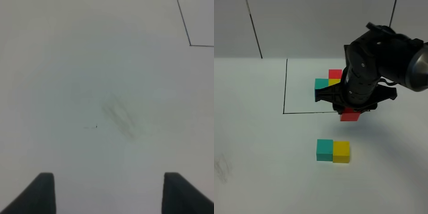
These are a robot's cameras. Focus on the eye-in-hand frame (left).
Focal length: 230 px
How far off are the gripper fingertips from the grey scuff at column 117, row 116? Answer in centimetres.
21.8 centimetres
